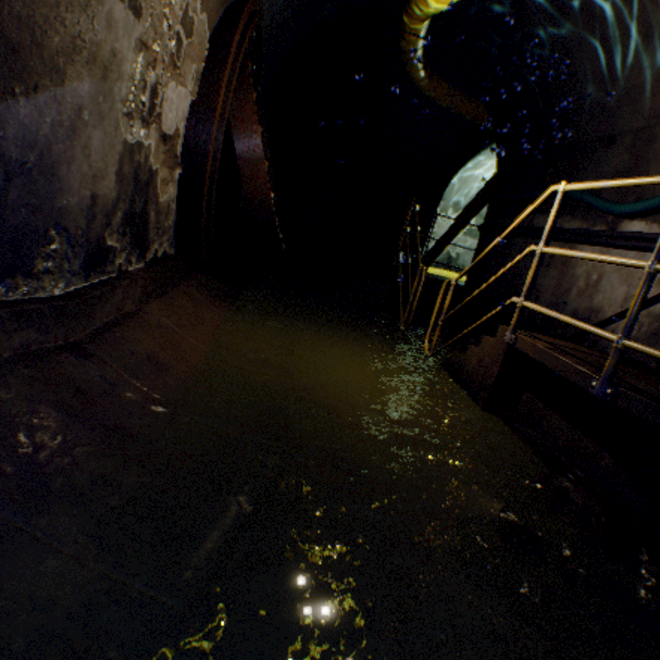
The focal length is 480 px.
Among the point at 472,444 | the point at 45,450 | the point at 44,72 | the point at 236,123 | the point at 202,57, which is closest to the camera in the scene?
the point at 45,450

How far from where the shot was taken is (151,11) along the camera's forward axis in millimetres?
2981

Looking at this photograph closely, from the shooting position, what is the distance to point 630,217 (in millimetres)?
5042

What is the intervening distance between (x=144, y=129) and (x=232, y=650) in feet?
10.5

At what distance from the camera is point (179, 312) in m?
4.24

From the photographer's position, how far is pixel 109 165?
292 cm

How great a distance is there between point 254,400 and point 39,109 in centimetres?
206

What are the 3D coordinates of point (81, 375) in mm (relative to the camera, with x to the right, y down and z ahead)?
(-1283, 242, 2476)

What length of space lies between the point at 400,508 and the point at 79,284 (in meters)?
2.33

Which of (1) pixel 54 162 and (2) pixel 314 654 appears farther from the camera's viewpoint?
(1) pixel 54 162

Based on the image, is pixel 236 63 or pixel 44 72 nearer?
pixel 44 72

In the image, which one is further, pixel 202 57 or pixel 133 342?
pixel 202 57

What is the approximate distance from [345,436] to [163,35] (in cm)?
304

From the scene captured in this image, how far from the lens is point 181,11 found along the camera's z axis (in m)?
3.49

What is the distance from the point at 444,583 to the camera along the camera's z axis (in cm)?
222

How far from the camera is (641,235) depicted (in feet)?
15.4

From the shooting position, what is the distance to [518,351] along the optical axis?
397 cm

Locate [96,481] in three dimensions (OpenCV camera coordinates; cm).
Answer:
(-99, 65, 201)

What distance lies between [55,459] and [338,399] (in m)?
2.58

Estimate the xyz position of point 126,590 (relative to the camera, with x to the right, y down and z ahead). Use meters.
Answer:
(-0.68, 0.88, 1.58)

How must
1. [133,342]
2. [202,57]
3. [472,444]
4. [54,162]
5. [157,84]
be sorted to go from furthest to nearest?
[202,57], [472,444], [157,84], [133,342], [54,162]

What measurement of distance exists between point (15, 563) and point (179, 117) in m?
3.69

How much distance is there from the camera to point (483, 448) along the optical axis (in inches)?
157
